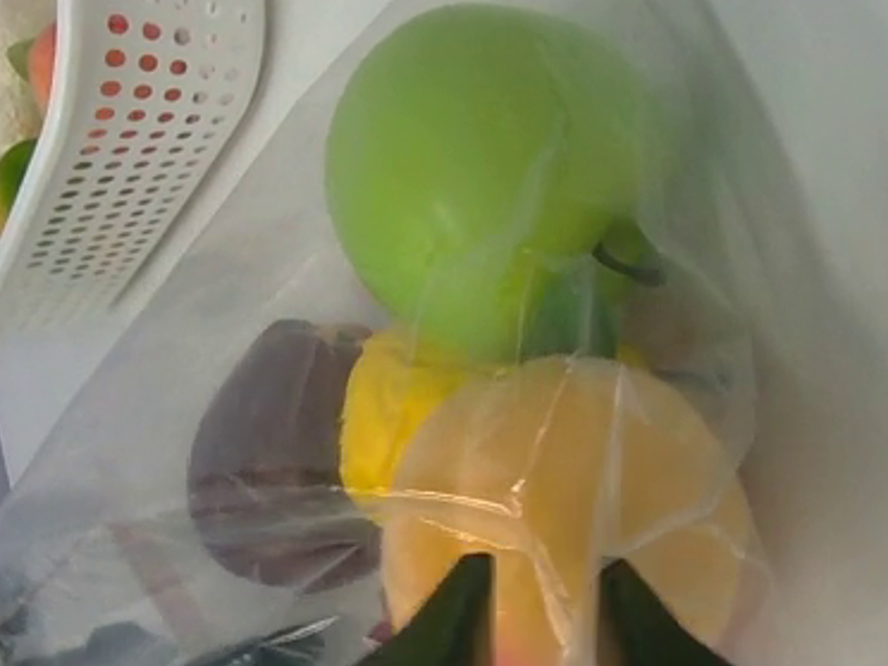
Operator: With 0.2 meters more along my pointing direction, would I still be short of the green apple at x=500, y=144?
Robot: nope
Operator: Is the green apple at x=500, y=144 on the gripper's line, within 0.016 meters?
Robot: nope
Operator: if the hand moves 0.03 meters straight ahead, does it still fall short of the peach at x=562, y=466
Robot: nope
